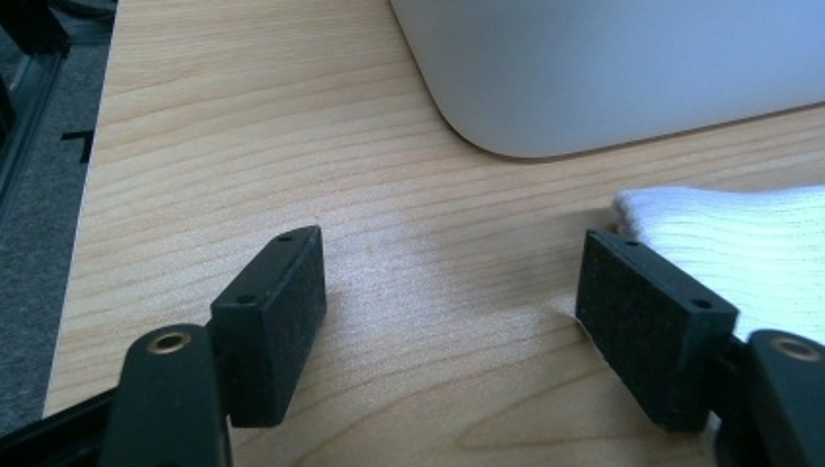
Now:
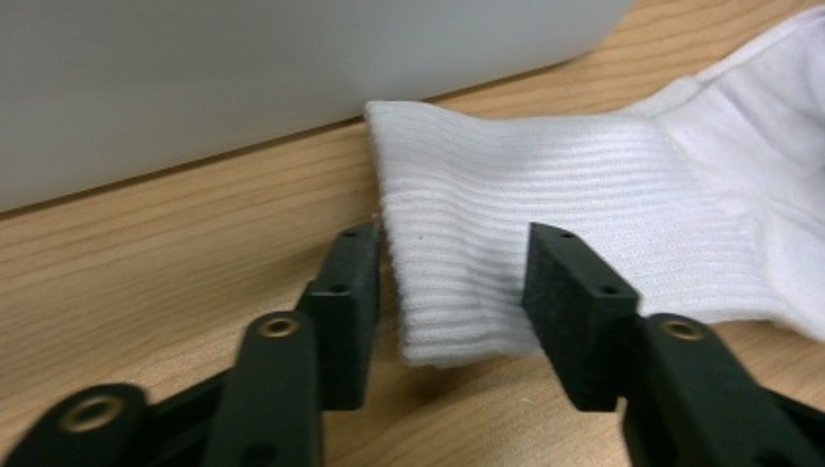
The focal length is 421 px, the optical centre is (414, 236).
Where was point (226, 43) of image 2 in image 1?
out of view
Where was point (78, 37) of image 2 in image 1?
out of view
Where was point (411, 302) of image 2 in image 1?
out of view
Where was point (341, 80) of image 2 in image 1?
out of view
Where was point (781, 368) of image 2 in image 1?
out of view
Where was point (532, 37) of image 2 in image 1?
out of view
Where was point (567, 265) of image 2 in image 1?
on the gripper
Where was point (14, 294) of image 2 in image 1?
[739, 178]
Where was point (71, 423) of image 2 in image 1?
on the gripper
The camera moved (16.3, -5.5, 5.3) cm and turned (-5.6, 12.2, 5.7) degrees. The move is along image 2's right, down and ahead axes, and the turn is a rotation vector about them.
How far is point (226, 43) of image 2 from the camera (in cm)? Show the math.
Same point in image 1: out of view, so can't triangulate
Estimated depth: about 8.4 cm
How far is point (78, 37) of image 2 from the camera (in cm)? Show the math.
Same point in image 1: out of view, so can't triangulate
Estimated depth: about 7.1 cm
